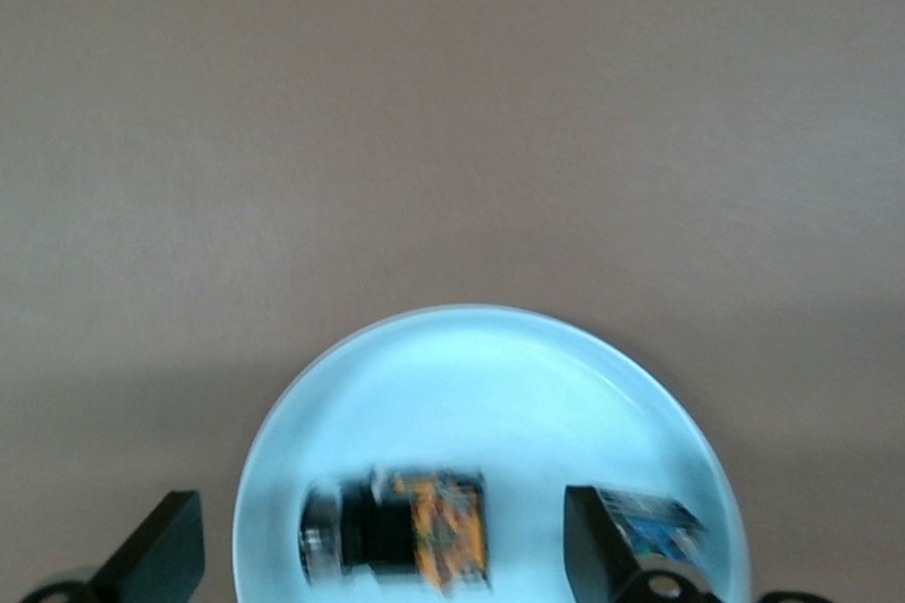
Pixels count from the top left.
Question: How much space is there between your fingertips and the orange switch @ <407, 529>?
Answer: about 62 millimetres

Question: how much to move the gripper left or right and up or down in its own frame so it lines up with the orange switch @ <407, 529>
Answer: right: 4 millimetres, down: 35 millimetres

